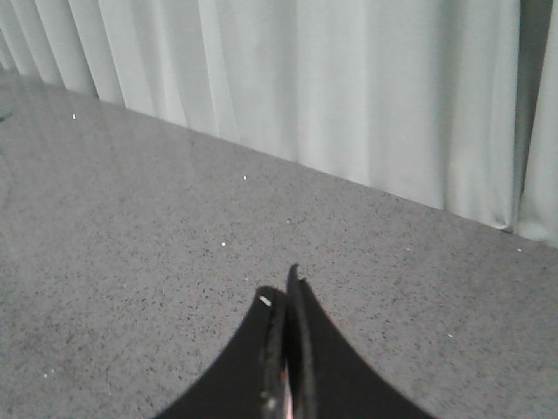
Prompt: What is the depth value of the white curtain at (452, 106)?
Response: approximately 54.5 cm

